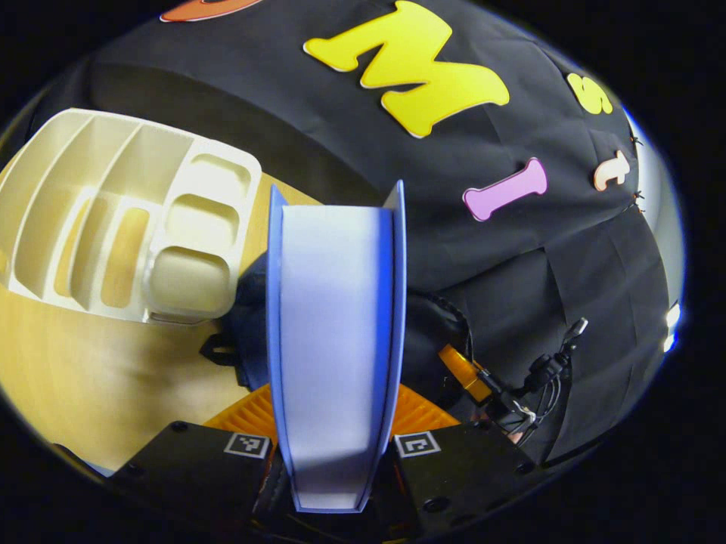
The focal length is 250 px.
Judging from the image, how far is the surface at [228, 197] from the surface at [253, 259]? Roughly 0.213 m.
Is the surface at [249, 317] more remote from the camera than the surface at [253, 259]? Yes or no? no
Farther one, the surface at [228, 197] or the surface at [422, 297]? It's the surface at [422, 297].
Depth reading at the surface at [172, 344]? That's 0.254 m.
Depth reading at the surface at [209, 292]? Close to 0.222 m.
